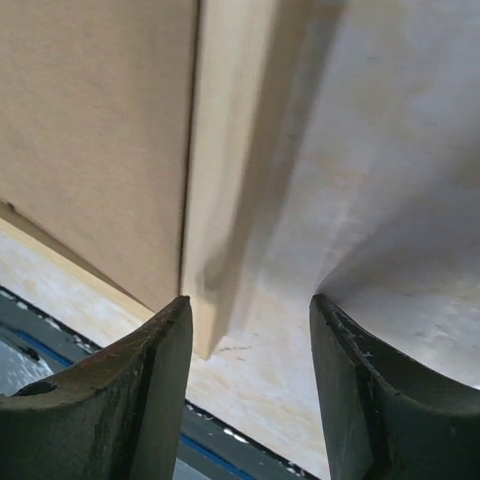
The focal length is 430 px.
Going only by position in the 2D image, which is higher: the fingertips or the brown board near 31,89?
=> the brown board near 31,89
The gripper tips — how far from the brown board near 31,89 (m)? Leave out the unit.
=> 0.106
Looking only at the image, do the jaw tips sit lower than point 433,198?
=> yes
